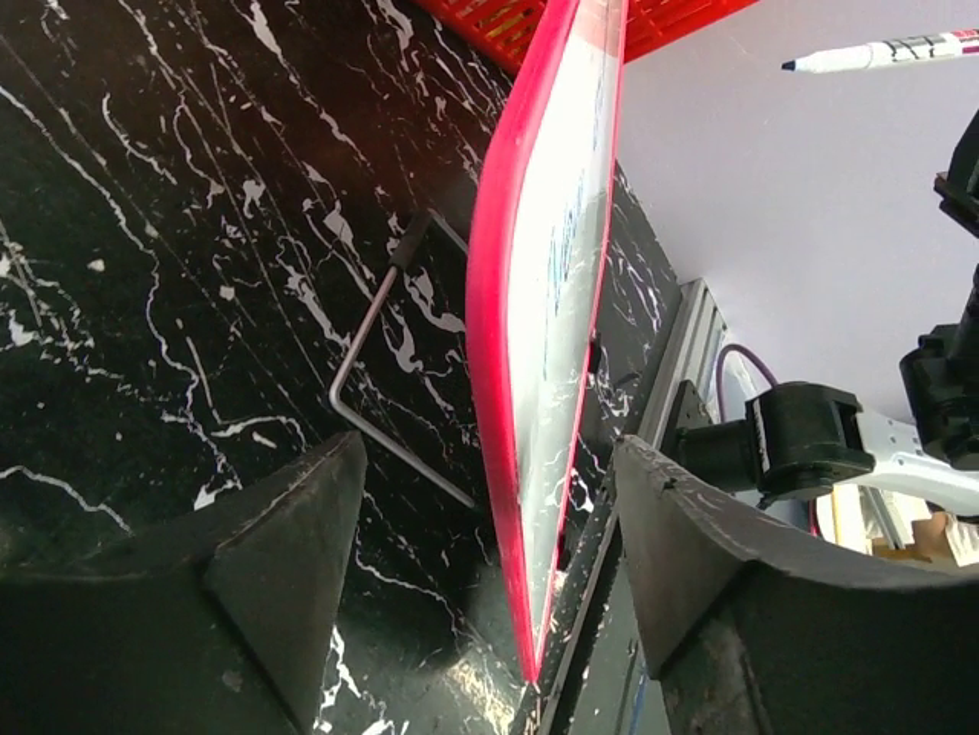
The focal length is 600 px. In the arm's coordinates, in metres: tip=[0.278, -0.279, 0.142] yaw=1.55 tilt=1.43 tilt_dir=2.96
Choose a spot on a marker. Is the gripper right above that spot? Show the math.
Marker: pixel (936, 46)
Spot straight below the gripper: (228, 528)
Offset right in the picture ≈ 0.121 m
Offset up in the picture ≈ 0.176 m
Picture right, in the arm's axes = (cos(yaw), sin(yaw)) = (cos(1.55), sin(1.55)) = (0.021, 1.000)
Picture up, in the arm's axes = (-sin(yaw), cos(yaw)) = (-1.000, 0.021)
Move = offset right × picture right + offset up × picture up = 0.121 × (0.021, 1.000) + 0.176 × (-1.000, 0.021) = (-0.173, 0.125) m
Target = tip + move = (0.278, -0.279) + (-0.173, 0.125) = (0.105, -0.154) m
Length of the move = √((-0.173)² + 0.125²) = 0.213 m
Lined up (within 0.02 m)? 0.213 ≥ 0.02, so no
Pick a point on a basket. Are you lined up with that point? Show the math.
Basket: pixel (497, 26)
Spot straight below the gripper: (228, 528)
Offset right in the picture ≈ 0.103 m
Offset up in the picture ≈ 0.397 m
Picture right, in the arm's axes = (cos(yaw), sin(yaw)) = (cos(1.55), sin(1.55)) = (0.021, 1.000)
Picture up, in the arm's axes = (-sin(yaw), cos(yaw)) = (-1.000, 0.021)
Move = offset right × picture right + offset up × picture up = 0.103 × (0.021, 1.000) + 0.397 × (-1.000, 0.021) = (-0.395, 0.111) m
Target = tip + move = (0.278, -0.279) + (-0.395, 0.111) = (-0.117, -0.168) m
Length of the move = √((-0.395)² + 0.111²) = 0.410 m
Lined up (within 0.02 m)? 0.410 ≥ 0.02, so no
